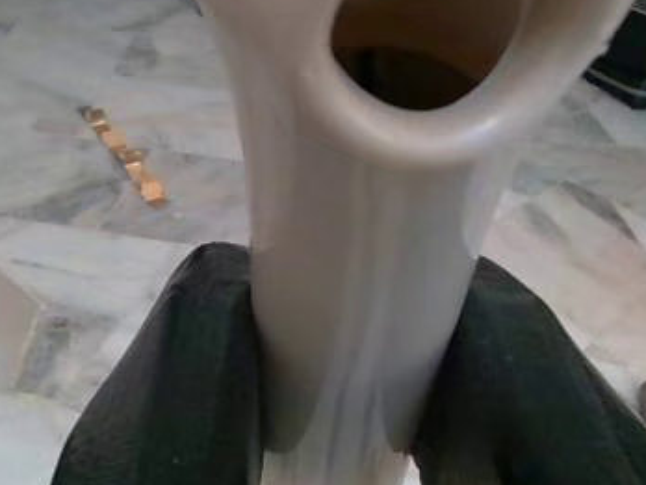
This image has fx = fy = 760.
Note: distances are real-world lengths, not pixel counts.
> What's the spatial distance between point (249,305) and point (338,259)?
1.6 centimeters
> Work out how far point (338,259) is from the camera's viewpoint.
6.4 centimeters
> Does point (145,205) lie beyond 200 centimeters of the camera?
No
